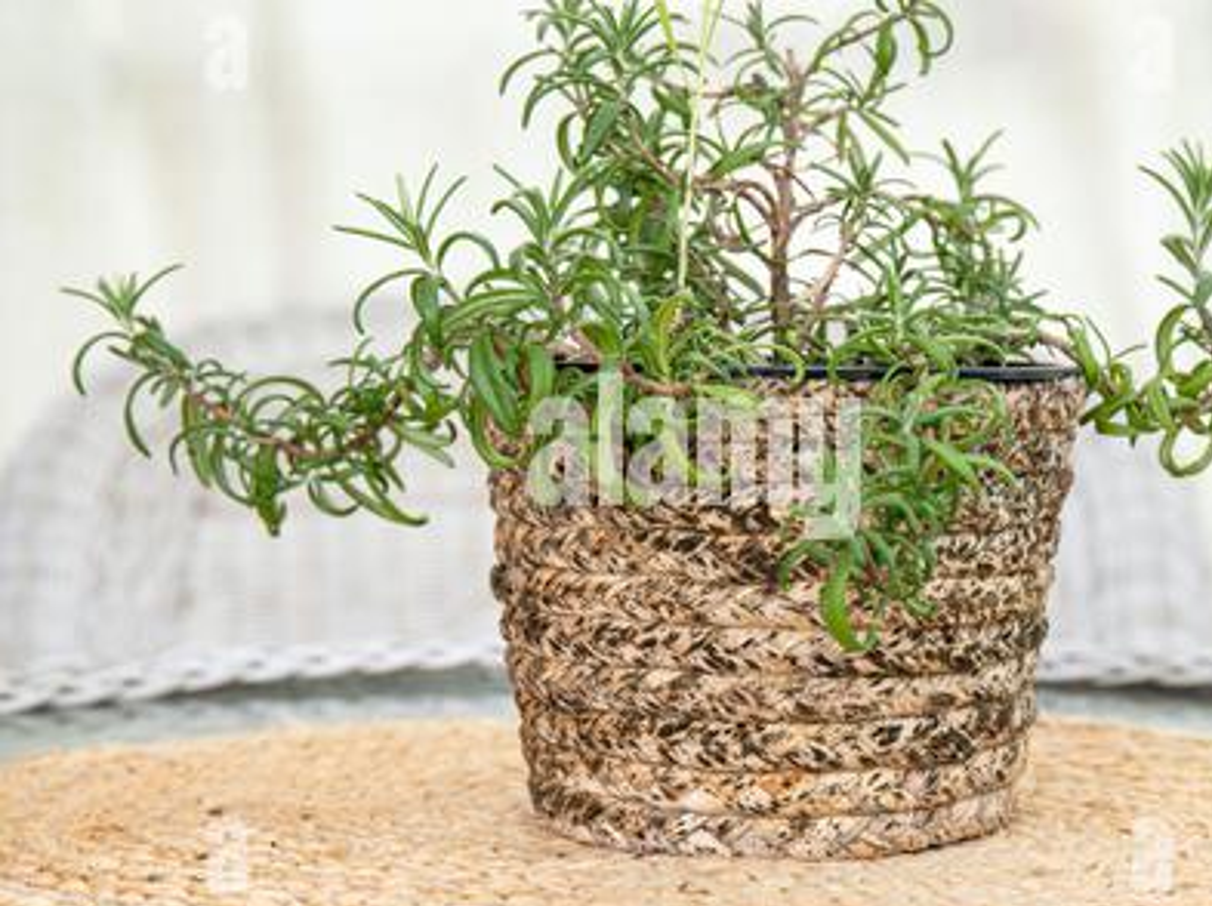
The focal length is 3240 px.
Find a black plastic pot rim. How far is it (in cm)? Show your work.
Position in the image: (883, 371)
Endpoints: (562, 365), (1074, 377)
Apparent span = √((1074 - 562)² + (377 - 365)²) = 512 px
Real span ≈ 16.4 cm
Depth = focal length × real span / apparent span = 3240 × 16.4 / 512 = 103.8 cm
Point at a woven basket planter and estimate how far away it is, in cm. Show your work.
Position in the image: (766, 676)
Endpoints: (519, 701), (1043, 639)
Apparent span = √((1043 - 519)² + (701 - 639)²) = 528 px
Real span ≈ 17.1 cm
Depth = focal length × real span / apparent span = 3240 × 17.1 / 528 = 104.9 cm
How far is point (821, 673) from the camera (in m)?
1.04
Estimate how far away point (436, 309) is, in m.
1.01
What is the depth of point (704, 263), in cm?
109.9
